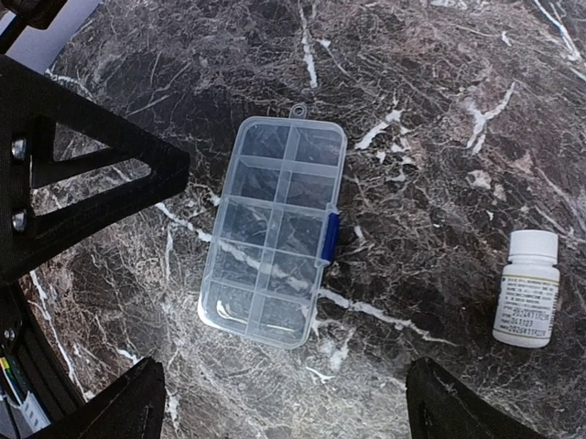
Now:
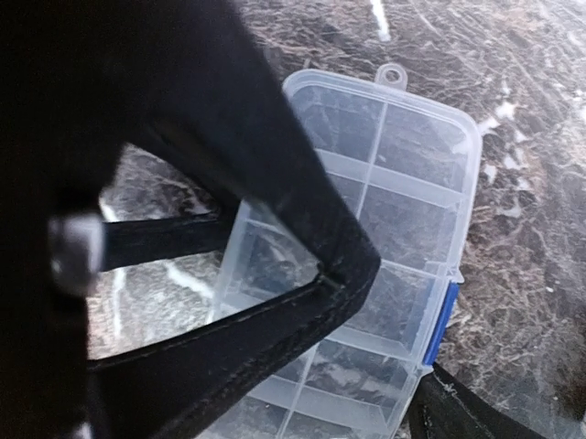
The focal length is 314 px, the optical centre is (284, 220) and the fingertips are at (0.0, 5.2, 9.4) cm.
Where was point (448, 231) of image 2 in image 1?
[332, 189]
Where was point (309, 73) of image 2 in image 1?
[253, 119]
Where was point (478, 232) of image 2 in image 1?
[373, 193]
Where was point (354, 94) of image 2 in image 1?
[278, 125]
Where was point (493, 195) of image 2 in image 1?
[383, 169]
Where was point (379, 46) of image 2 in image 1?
[310, 91]
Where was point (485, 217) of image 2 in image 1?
[378, 183]
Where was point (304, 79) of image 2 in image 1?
[251, 121]
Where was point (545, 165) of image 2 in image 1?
[424, 145]
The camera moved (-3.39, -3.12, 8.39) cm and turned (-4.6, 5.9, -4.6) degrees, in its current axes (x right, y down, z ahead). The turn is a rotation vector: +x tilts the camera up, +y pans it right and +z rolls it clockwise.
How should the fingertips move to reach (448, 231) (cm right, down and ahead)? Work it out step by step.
Same point in image 1: (332, 189)
Lens distortion: too large to triangulate
Depth ≈ 9.0 cm
Right of the camera ≈ 5.2 cm
Down from the camera ≈ 0.4 cm
Offset = (right, down, depth) − fingertips = (5.2, 0.4, 9.0) − (0.0, 5.2, 9.4) = (5.2, -4.8, -0.4) cm
Is that point where the fingertips would close? no
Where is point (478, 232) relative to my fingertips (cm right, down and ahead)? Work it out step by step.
Same point in image 1: (373, 193)
Lens distortion: too large to triangulate
Depth ≈ 9.7 cm
Right of the camera ≈ 6.9 cm
Down from the camera ≈ 0.4 cm
Offset = (right, down, depth) − fingertips = (6.9, 0.4, 9.7) − (0.0, 5.2, 9.4) = (6.9, -4.8, 0.3) cm
Is that point where the fingertips would close? no
